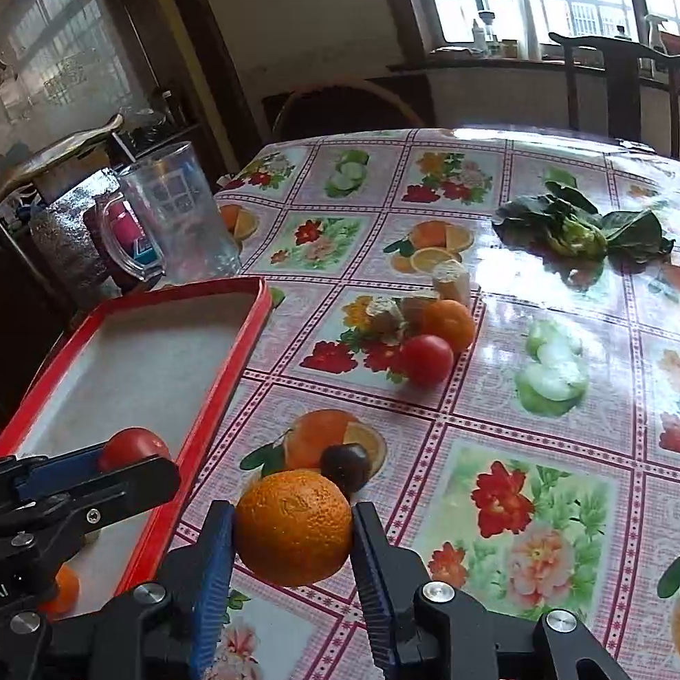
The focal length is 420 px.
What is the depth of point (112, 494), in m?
0.134
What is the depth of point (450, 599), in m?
0.074
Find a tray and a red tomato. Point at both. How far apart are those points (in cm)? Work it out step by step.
Tray: pixel (158, 360), depth ≈ 35.5 cm
Red tomato: pixel (425, 357), depth ≈ 23.9 cm
Gap in the image plane ≈ 19.4 cm
Depth gap = 35.5 - 23.9 = 11.6 cm
Total distance = √(gap in the image plane² + depth gap²) = √(19.4² + 11.6²) = 22.6 cm
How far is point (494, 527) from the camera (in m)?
0.183
